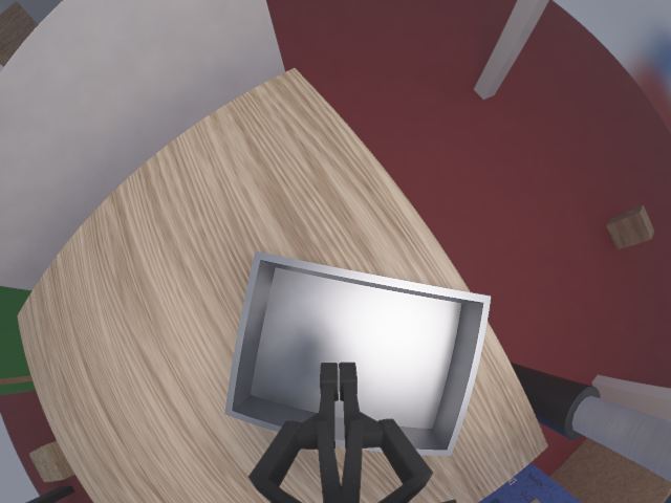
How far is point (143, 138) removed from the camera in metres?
0.397

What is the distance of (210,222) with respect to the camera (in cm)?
32.9

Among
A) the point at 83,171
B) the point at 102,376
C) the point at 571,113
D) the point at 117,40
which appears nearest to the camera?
the point at 117,40

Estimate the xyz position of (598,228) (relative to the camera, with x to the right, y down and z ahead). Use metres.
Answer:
(1.516, -0.130, 1.020)

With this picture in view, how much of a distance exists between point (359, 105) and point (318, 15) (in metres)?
1.020

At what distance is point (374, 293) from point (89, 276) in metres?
0.470

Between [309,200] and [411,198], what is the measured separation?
0.861 metres

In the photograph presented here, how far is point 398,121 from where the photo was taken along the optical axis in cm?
117.6

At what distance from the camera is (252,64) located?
16.08 inches

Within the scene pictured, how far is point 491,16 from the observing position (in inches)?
55.09

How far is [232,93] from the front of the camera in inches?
17.60

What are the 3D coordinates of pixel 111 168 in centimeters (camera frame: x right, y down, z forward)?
(-45.3, -16.9, 39.3)

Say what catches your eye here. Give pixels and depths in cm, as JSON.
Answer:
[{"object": "bin", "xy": [366, 328], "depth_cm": 29.2}]

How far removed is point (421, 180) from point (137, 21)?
1.120 meters

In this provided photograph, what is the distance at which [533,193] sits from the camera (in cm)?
107.7

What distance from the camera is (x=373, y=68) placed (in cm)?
125.7

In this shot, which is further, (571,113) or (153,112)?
(571,113)
